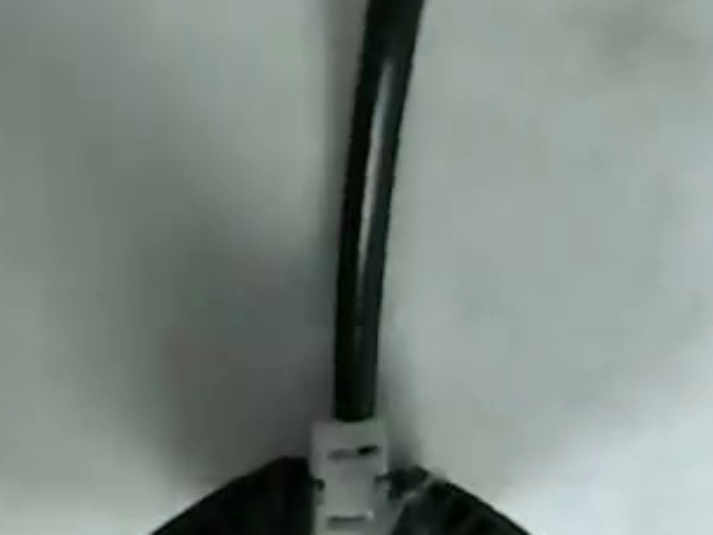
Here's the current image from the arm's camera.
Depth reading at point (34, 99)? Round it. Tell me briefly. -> Close to 11 centimetres.
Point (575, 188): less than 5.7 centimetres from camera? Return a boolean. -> false
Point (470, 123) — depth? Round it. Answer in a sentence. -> That's 12 centimetres.
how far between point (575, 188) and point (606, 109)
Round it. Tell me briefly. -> About 1 centimetre, straight-line.
